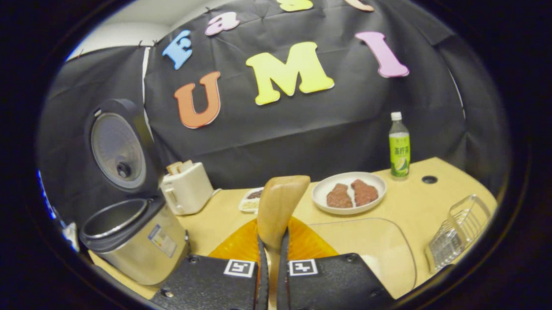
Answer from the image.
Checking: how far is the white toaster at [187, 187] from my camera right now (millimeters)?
468 millimeters

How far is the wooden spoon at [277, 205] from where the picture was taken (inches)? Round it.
4 inches

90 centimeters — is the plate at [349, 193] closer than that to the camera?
yes

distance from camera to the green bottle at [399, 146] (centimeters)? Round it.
35 centimeters

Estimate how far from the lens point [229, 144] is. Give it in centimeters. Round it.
74 centimeters

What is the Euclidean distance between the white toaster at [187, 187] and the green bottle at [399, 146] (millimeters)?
675 millimeters

